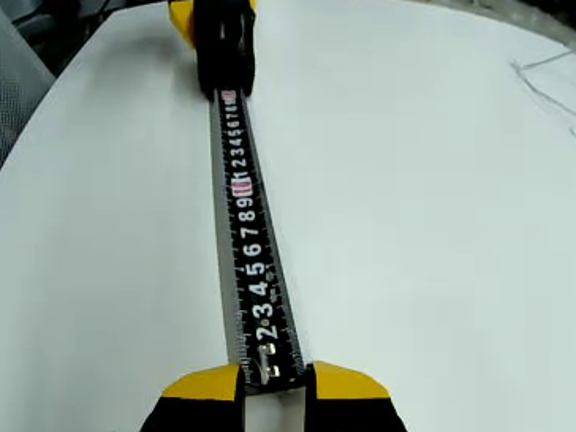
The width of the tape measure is 28 mm.
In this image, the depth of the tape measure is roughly 133 mm.
